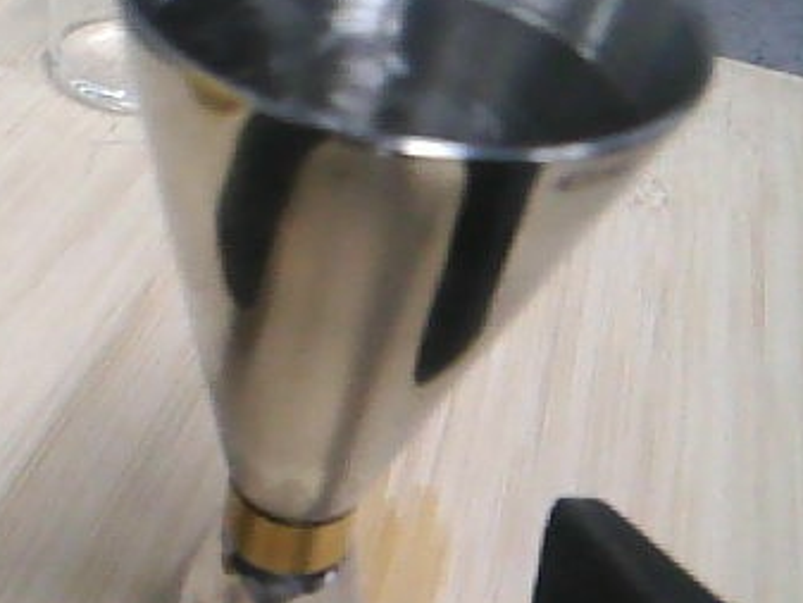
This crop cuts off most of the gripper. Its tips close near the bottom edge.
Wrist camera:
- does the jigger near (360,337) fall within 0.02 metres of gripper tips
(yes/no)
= No
